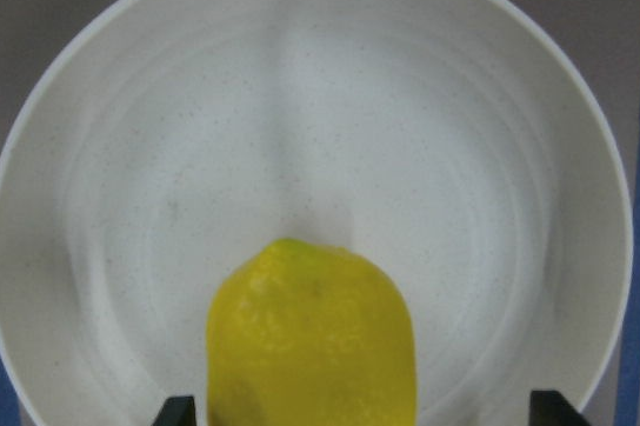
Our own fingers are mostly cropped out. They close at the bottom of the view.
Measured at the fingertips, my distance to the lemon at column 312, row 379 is 3.3cm.
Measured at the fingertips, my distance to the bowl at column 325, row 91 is 9.7cm.
